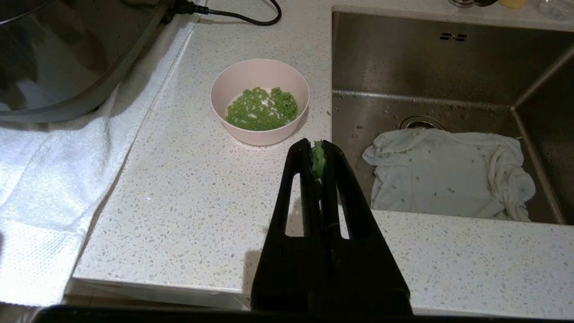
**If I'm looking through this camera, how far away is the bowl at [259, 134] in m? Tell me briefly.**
Around 0.320 meters.

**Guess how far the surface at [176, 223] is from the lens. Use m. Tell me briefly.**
Somewhere near 0.298 meters.

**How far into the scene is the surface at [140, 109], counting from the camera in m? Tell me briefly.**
I'd estimate 0.370 meters.

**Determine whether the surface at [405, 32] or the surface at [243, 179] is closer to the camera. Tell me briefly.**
I'd say the surface at [243, 179].

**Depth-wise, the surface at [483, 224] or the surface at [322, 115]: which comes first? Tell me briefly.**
I'd say the surface at [483, 224].

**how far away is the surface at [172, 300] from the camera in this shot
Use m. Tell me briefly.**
Around 0.297 meters.

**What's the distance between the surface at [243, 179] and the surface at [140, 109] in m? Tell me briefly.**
Roughly 0.170 meters in a straight line.

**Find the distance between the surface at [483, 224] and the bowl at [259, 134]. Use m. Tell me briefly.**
It's about 0.256 meters.

